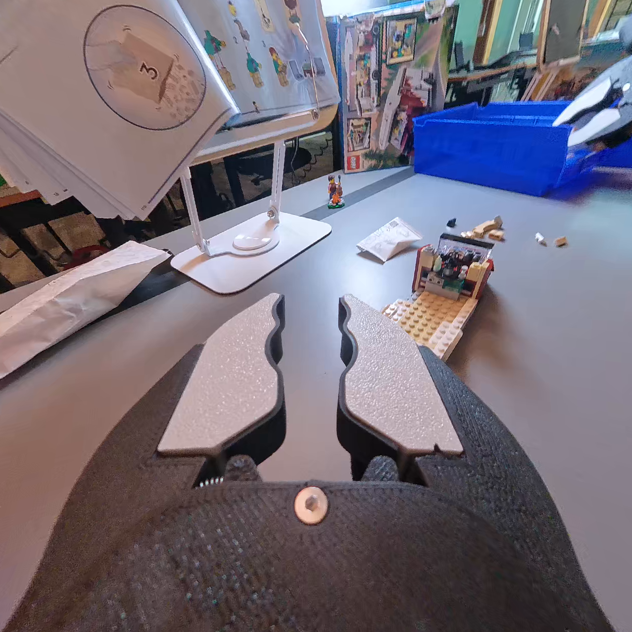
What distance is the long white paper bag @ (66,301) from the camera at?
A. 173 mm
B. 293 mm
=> B.
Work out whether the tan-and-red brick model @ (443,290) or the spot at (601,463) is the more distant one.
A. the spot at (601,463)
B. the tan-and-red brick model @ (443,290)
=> B.
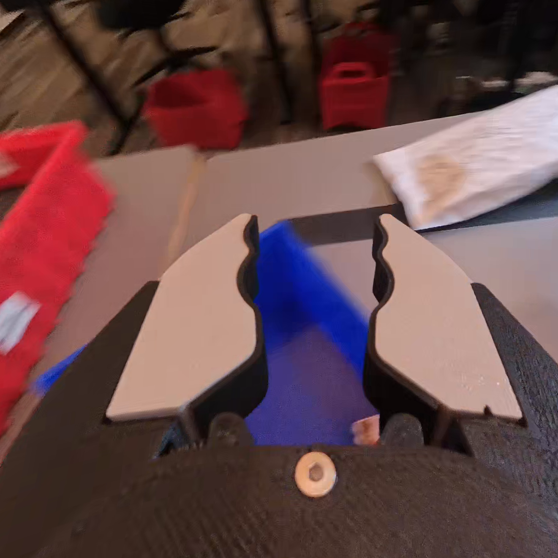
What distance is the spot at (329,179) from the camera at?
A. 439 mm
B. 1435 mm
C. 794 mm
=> A.
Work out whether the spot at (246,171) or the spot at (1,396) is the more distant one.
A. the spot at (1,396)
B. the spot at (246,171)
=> B.
